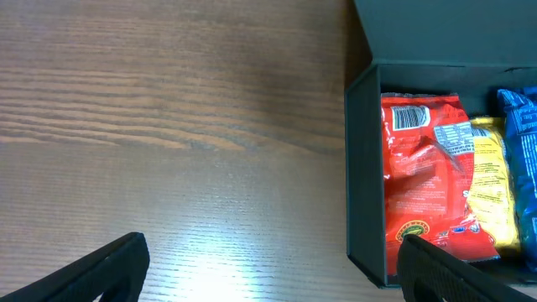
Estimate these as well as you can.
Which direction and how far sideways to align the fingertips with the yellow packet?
0.206 meters to the right
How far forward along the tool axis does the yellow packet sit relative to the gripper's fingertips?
0.137 meters
